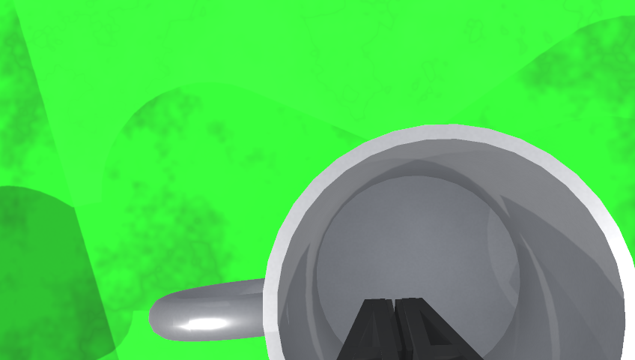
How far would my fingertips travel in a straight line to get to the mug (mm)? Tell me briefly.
Around 72 mm to the mug.
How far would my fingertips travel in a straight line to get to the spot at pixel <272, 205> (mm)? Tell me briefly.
Around 87 mm to the spot at pixel <272, 205>.
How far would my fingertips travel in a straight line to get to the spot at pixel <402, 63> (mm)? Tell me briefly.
Around 107 mm to the spot at pixel <402, 63>.
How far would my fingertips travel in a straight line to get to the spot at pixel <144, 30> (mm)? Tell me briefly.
Around 148 mm to the spot at pixel <144, 30>.
